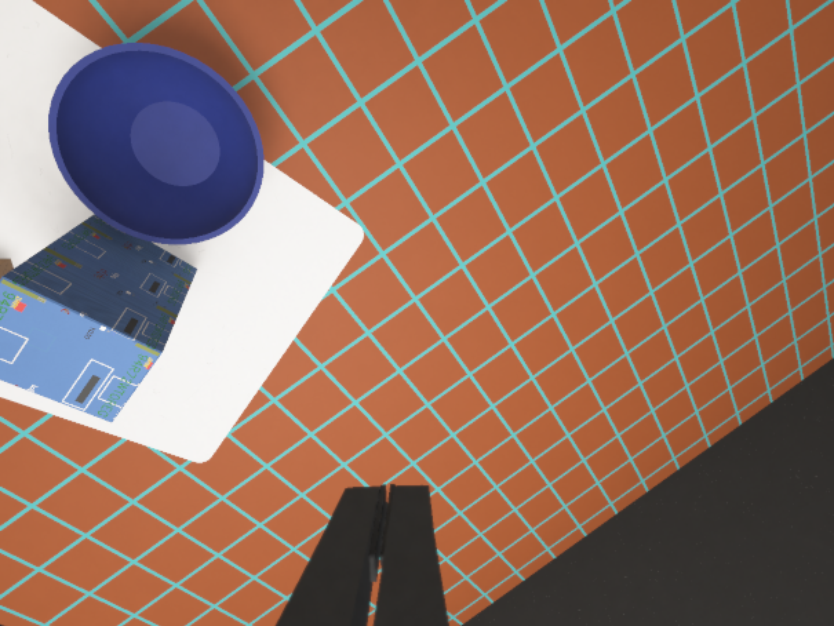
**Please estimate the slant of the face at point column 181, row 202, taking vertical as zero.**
37°

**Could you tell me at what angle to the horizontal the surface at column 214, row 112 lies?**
52°

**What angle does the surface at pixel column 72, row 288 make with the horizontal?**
90°

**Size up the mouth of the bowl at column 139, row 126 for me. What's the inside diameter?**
10.9cm

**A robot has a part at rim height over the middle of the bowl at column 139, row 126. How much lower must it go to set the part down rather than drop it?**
4.8cm

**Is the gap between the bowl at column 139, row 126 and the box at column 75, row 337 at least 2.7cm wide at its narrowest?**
no

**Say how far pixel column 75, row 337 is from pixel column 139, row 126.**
16.9cm

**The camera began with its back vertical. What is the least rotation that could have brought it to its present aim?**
62°

